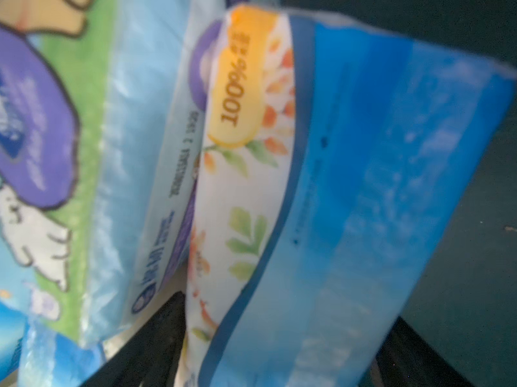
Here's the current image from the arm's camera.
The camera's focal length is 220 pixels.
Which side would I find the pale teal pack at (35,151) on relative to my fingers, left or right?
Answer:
Left.
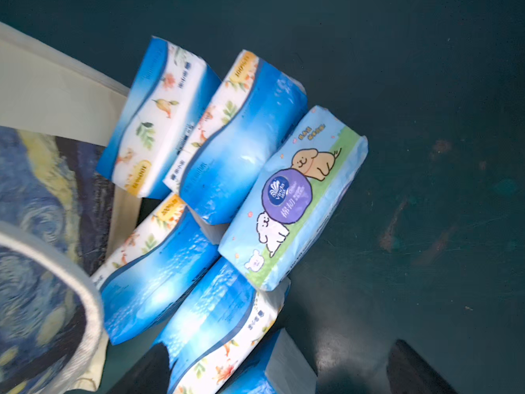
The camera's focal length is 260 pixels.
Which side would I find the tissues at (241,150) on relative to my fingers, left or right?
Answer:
Left.
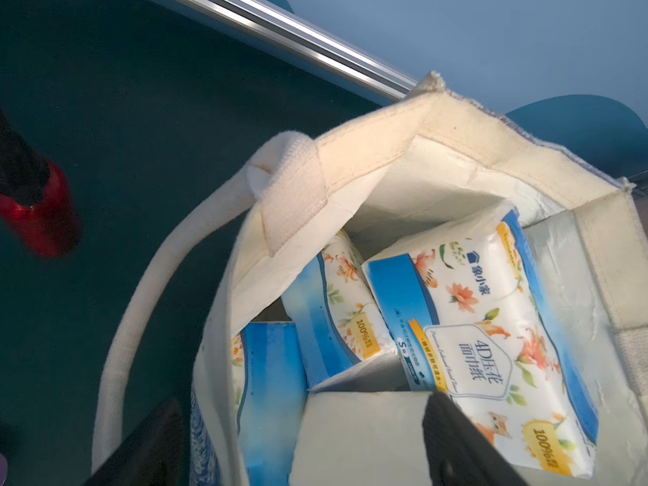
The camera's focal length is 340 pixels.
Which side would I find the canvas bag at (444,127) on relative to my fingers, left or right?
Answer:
Right.
